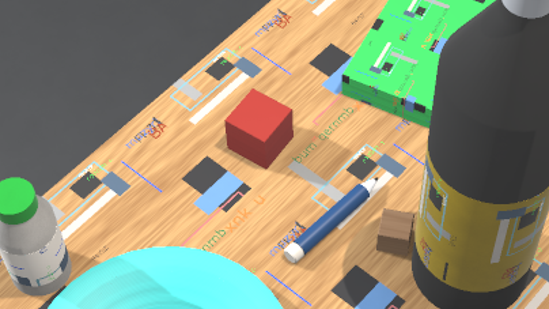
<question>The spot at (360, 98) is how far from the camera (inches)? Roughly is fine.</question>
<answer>38 in</answer>
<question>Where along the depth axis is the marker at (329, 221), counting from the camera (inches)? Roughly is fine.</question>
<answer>35 in</answer>
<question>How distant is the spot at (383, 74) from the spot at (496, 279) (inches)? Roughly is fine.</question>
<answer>9 in</answer>
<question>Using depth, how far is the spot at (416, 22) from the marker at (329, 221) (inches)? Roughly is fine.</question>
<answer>8 in</answer>
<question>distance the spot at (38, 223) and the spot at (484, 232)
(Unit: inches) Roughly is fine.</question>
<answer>12 in</answer>
